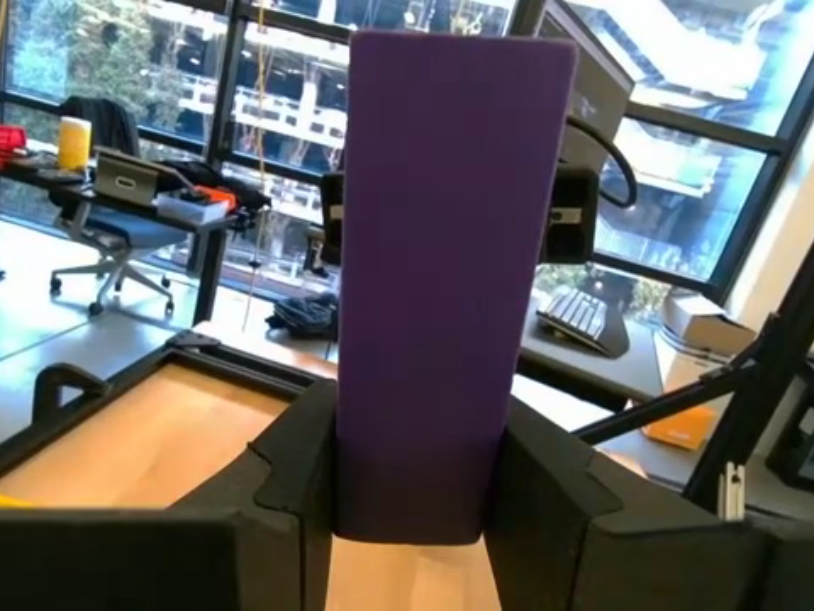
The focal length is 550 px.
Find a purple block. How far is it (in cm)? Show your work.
Pixel: (446, 255)
Edges: (342, 284), (530, 294)
Span in pixels = sqrt((530 - 342)^2 + (294 - 284)^2) = 188 px
Physical span ≈ 2.7 cm
Distance = focal length * physical span / span in pixels = 550 * 2.7 / 188 = 7.9 cm
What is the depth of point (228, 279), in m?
3.58
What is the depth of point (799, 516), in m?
2.70
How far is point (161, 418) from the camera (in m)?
0.65
